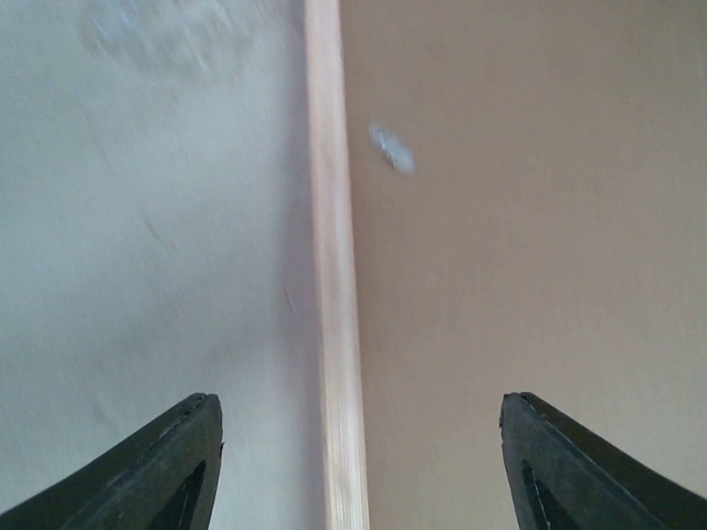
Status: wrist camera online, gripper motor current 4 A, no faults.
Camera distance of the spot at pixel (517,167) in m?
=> It's 0.199 meters away.
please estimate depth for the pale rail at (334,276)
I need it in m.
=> The depth is 0.185 meters.
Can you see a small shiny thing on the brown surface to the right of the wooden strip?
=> Yes, I can.
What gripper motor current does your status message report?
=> The reported gripper motor current is 4 A.
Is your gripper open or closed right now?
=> It's open.
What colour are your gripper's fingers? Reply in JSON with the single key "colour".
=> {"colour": "black"}
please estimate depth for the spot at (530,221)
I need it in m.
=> Depth: 0.194 meters.
